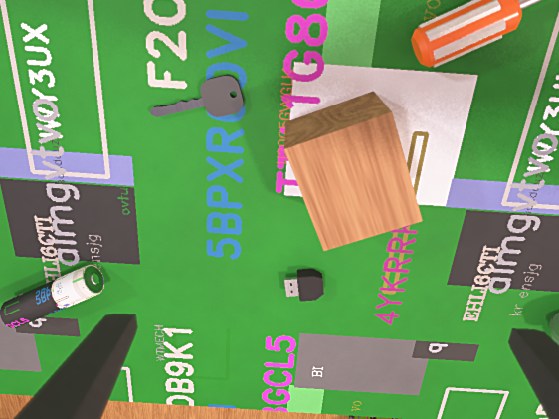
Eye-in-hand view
How far is the screwdriver located at (x=482, y=20) beyond where the jaws currently end, along the gripper axis?
=> 141 mm
What move in the plane at right angles to the fingers makes the tool tip face the point at (x=295, y=370) head-on?
=> Left by 3 mm, then down by 188 mm
left or right of the jaws: the battery located at (x=52, y=297)
=> Left
What's the lateral misalignment of the key located at (x=210, y=99) relative to the jaws?
=> Left by 55 mm
Find the gripper displacement, left-right and up-down in the camera view, that aligns it with the screwdriver located at (x=482, y=20).
=> Right by 86 mm, then up by 69 mm
how far do I still have to push forward to be even with the battery located at (x=52, y=297)
=> 144 mm
